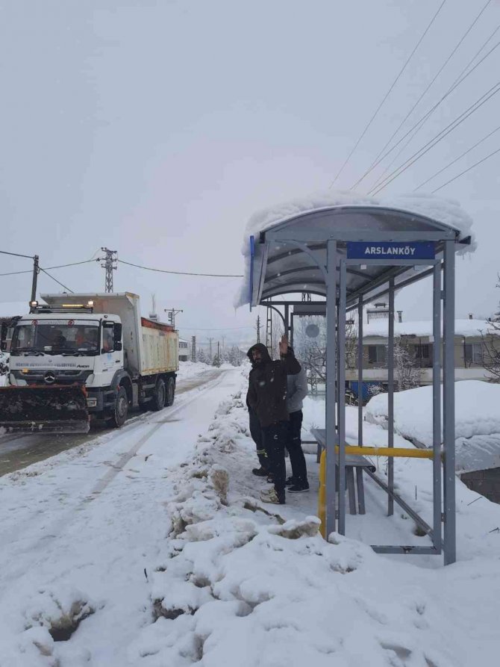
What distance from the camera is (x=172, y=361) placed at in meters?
15.2

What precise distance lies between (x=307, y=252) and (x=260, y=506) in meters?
2.47

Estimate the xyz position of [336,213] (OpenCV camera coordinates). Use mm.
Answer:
(714, -987, 3562)

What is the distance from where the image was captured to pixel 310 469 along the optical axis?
6410 mm

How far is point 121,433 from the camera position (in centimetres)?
940

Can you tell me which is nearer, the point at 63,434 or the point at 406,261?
the point at 406,261

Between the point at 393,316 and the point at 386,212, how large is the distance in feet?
6.83

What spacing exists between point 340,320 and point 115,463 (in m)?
4.59

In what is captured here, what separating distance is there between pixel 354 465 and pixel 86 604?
8.62 ft

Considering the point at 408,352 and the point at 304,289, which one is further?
the point at 408,352

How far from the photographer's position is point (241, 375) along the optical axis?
37125 millimetres

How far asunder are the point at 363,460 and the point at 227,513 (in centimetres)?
162

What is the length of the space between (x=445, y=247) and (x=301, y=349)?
4687 mm

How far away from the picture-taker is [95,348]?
9.27m

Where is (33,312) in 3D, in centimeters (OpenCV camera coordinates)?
(-502, -49, 1008)

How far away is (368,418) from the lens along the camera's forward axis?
10.2 m

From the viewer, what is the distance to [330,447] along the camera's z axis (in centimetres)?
366

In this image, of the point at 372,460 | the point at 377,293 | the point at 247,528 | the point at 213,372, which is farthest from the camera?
the point at 213,372

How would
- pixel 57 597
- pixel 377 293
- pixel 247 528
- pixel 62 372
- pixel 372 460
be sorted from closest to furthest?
pixel 57 597 < pixel 247 528 < pixel 377 293 < pixel 372 460 < pixel 62 372

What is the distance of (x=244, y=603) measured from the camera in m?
2.46

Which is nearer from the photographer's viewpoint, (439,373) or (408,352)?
(439,373)

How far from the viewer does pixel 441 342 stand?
383 cm

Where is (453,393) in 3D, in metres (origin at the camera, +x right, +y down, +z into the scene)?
(1.68, 0.49, 3.58)
